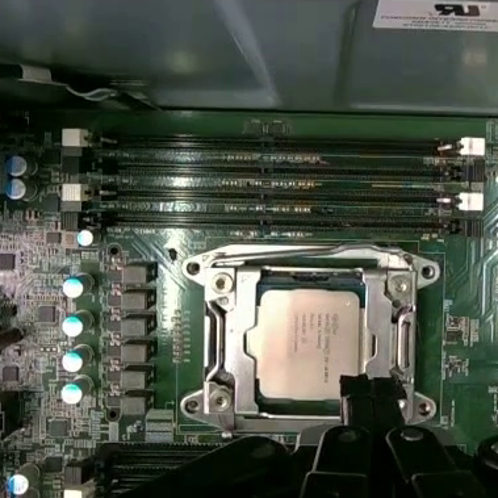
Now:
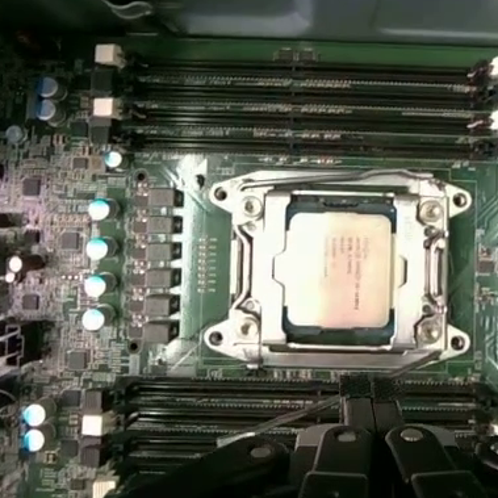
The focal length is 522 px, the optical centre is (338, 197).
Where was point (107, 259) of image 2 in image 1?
[83, 333]
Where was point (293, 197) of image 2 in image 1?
[264, 273]
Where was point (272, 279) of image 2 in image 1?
[244, 352]
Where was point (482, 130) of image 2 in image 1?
[451, 207]
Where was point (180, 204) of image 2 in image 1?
[153, 277]
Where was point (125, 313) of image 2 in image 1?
[103, 383]
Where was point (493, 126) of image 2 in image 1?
[461, 206]
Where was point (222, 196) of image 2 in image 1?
[195, 269]
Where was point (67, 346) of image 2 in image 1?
[48, 415]
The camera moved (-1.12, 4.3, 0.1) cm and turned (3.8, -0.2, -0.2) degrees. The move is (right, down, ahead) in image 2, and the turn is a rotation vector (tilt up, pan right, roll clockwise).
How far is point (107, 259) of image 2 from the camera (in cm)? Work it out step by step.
Same point in image 1: (83, 333)
Lens distortion: small
Corrected for the turn = (83, 333) rotated by (-3.8, 0.2, 0.2) degrees = (80, 369)
Parallax in y = 369 - 259 = 110 px
Pixels from centre = 369 - 197 = 172 px
Depth = (focal length * move down - pixels from centre * move ahead) / parallax = (522 * 4.3 - 172 * 0.1) / 110 = (2244.6 - 17.2) / 110 = 2227.4 / 110 = 20.2 cm
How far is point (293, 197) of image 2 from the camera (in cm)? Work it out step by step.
Same point in image 1: (264, 273)
Lens distortion: small
Corrected for the turn = (264, 273) rotated by (-3.8, 0.2, 0.2) degrees = (265, 308)
Parallax in y = 308 - 197 = 111 px
Pixels from centre = 308 - 197 = 111 px
Depth = (focal length * move down - pixels from centre * move ahead) / parallax = (522 * 4.3 - 111 * 0.1) / 111 = (2244.6 - 11.1) / 111 = 2233.5 / 111 = 20.1 cm
